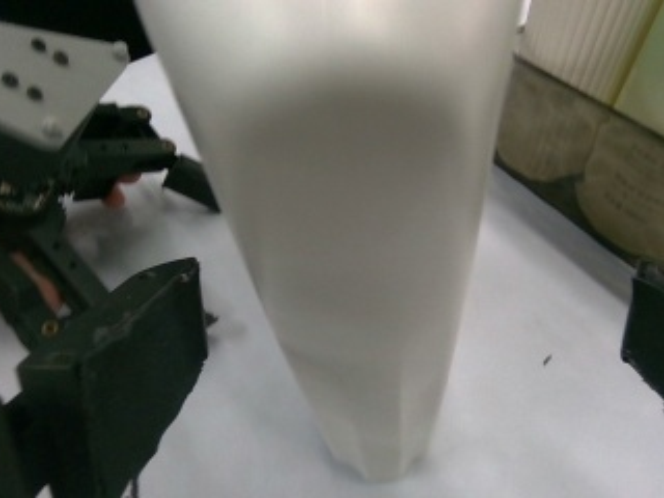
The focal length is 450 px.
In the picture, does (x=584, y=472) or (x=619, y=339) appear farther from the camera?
(x=619, y=339)

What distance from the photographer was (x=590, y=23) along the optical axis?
0.604 ft

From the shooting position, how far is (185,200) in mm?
292

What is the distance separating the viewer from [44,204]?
198 millimetres

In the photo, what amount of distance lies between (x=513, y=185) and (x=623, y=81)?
0.293 feet

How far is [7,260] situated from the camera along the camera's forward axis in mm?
181

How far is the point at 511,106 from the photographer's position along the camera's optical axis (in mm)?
237

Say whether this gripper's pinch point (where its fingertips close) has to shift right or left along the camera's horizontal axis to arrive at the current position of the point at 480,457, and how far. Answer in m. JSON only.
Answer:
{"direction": "right", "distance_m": 0.043}

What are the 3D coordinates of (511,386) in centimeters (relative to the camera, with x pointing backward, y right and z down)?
(-19.9, 8.2, 6.3)

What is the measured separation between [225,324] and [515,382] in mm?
145

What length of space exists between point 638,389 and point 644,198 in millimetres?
87

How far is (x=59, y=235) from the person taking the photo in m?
0.200

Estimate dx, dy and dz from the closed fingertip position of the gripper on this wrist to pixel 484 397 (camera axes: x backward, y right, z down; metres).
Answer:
(-0.087, 0.050, 0.061)

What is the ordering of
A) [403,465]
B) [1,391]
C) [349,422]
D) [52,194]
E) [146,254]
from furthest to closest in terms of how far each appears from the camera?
1. [146,254]
2. [1,391]
3. [52,194]
4. [403,465]
5. [349,422]

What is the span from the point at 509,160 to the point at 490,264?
0.229 ft

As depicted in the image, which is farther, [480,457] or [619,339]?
[619,339]

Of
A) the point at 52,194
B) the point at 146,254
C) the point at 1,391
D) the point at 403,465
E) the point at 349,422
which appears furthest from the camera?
the point at 146,254

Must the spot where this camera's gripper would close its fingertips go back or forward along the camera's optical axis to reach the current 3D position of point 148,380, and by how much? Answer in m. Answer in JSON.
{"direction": "back", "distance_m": 0.038}

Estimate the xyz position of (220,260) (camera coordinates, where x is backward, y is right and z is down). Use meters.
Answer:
(-0.262, -0.062, 0.006)

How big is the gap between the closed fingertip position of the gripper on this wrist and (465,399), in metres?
0.115

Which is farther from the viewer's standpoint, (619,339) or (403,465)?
(619,339)

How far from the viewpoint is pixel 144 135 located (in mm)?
255

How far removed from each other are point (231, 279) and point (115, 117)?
4.06 inches

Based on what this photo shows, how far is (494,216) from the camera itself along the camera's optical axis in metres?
0.255

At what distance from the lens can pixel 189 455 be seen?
0.202 metres

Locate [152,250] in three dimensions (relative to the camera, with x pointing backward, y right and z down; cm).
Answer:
(-27.2, -10.3, 0.1)

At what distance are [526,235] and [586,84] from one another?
8.3 centimetres
